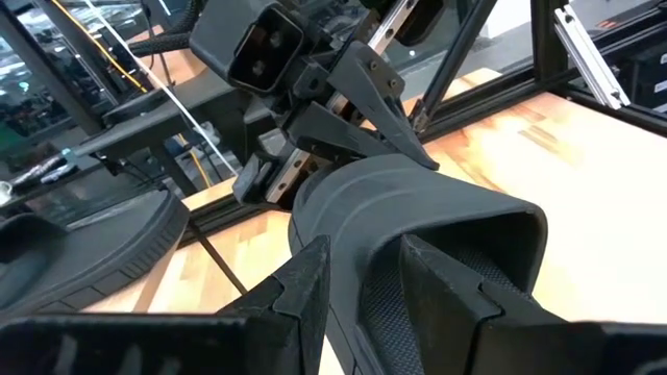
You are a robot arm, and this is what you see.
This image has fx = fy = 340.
**Tell me if the black slide @ [68, 266] is further right than the fingers. Answer yes or no.**
no

**Along the approach vector, what's the offset from the TCP to the black slide @ [68, 266] (inches)? Roughly is fine.**
4

**As viewed from the wrist camera, by how much is the black slide @ [68, 266] above or below the gripper's line (inches)? Roughly is fine. Use signs: + is down.**
3

